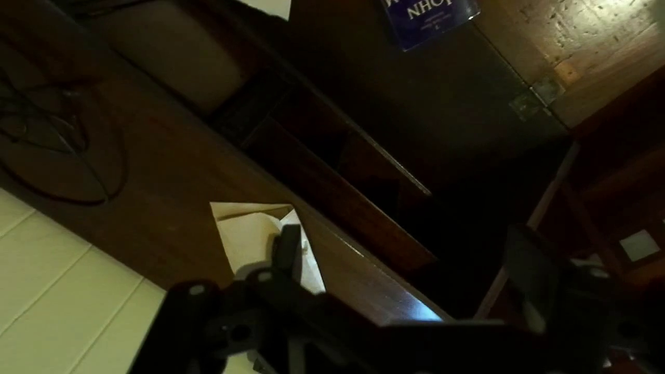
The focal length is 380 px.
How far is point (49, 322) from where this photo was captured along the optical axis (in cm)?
45.1

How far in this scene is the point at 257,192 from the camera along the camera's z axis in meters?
0.411

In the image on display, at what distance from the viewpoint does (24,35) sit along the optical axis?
36.4cm

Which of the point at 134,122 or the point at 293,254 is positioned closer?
the point at 293,254

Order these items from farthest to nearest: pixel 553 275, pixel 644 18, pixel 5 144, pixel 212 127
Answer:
pixel 644 18
pixel 5 144
pixel 212 127
pixel 553 275

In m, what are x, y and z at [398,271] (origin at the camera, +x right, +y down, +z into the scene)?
(0.100, 0.129, 0.594)

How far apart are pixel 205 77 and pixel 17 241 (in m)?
0.310

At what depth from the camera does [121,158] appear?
42.2 centimetres

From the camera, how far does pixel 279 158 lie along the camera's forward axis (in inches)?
20.50

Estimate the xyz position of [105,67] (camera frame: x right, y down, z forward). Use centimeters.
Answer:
(-21.9, -11.7, 36.7)

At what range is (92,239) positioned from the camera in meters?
0.504

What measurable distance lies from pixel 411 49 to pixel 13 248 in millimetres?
565

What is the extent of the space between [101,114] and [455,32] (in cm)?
45.0

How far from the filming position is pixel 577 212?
3.326 feet

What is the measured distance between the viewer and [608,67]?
1.706 feet

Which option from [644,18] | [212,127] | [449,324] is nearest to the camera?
[449,324]

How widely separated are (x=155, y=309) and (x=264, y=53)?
1.331ft

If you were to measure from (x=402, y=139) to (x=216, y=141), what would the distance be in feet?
1.108

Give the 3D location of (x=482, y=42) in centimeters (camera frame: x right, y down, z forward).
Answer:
(20.5, -20.2, 52.7)

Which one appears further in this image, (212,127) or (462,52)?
(462,52)

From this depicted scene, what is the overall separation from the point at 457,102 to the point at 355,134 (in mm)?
167

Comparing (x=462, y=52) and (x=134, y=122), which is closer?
(x=134, y=122)

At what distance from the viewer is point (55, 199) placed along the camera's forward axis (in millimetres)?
471
